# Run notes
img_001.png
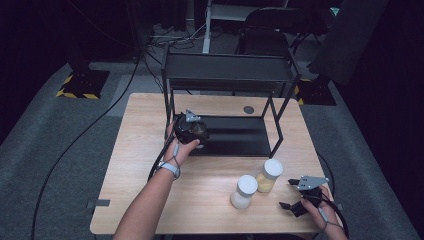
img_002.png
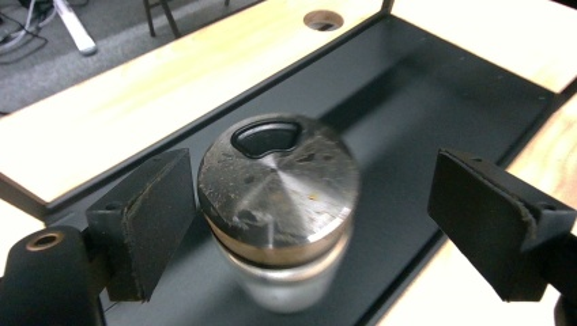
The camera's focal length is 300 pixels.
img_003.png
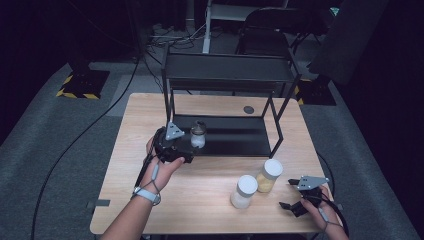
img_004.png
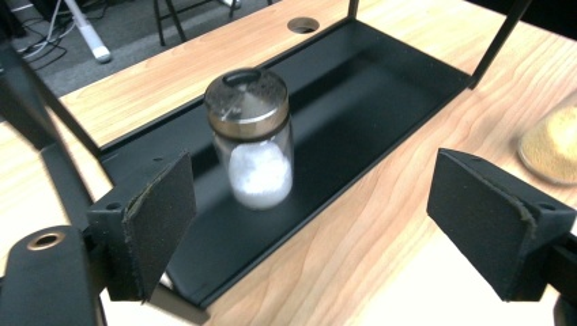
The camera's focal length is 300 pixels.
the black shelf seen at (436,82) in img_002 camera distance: 27 cm.
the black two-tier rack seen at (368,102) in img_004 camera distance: 32 cm.
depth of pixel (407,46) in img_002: 30 cm.
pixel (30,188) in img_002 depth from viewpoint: 23 cm.
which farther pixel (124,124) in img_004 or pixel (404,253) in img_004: Pixel (124,124) in img_004.
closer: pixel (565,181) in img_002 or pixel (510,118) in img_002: Pixel (565,181) in img_002.
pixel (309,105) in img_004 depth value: 32 cm.
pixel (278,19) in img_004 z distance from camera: 45 cm.
